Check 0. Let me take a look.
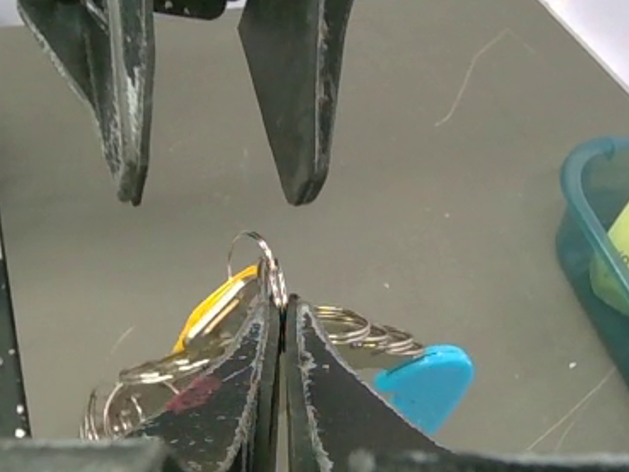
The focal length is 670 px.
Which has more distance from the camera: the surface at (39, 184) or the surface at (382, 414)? The surface at (39, 184)
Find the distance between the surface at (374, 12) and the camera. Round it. 81 cm
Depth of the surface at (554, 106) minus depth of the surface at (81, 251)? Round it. 23 cm
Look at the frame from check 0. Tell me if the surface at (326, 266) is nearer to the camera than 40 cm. Nope
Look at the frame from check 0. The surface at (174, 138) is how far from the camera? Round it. 62 cm
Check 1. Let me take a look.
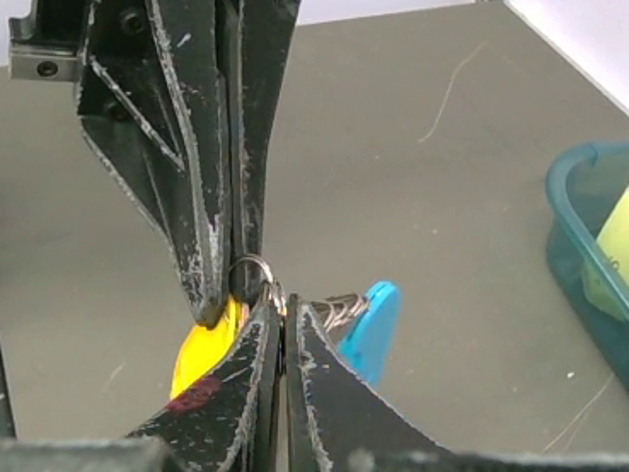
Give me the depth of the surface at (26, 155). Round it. 61 cm
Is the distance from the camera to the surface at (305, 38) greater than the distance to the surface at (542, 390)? Yep
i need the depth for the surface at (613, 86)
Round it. 83 cm
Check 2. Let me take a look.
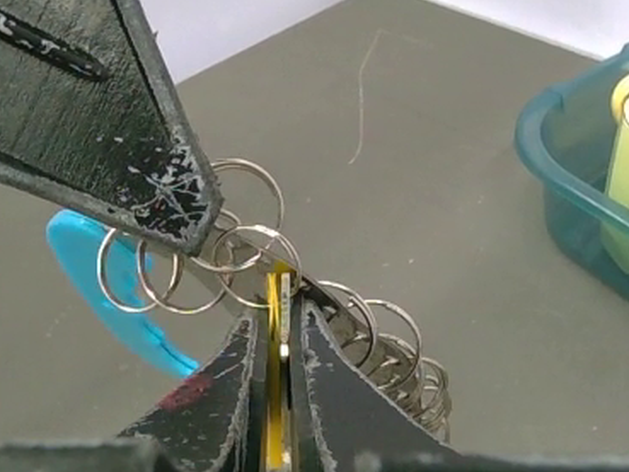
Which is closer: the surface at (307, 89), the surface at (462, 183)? The surface at (462, 183)
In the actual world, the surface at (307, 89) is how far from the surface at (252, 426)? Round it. 60 cm
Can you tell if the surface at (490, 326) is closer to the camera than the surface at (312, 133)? Yep
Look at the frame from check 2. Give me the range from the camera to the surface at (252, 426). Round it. 8 cm
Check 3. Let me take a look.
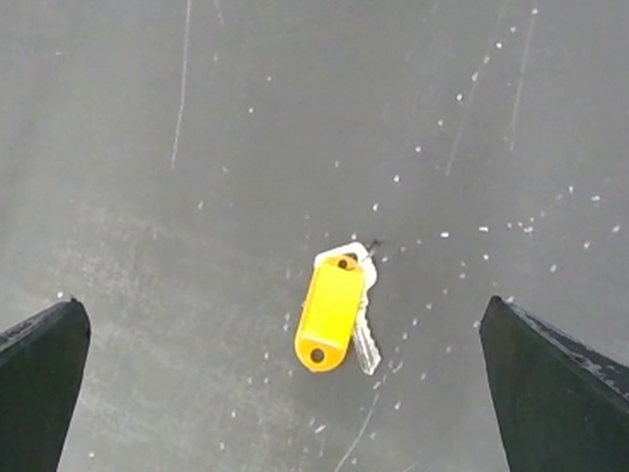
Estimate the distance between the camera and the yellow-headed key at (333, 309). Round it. 28 cm
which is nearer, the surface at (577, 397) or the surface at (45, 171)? The surface at (577, 397)
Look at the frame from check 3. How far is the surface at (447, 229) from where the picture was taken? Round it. 28 cm
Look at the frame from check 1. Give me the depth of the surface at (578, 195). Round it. 59 cm
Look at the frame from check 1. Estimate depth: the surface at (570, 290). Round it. 59 cm
